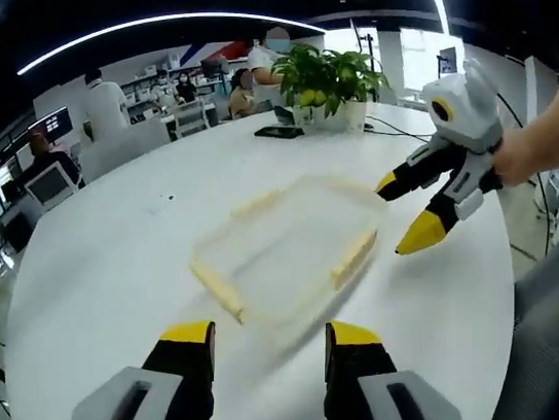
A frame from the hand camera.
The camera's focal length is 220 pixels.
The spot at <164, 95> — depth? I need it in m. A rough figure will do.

3.69 m

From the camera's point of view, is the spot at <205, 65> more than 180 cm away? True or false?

true

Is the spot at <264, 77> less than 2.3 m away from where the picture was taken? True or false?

true

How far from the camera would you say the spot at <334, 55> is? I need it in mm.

560 mm

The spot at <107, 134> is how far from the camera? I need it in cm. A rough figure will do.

162 cm

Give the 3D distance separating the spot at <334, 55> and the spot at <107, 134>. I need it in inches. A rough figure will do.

88 in

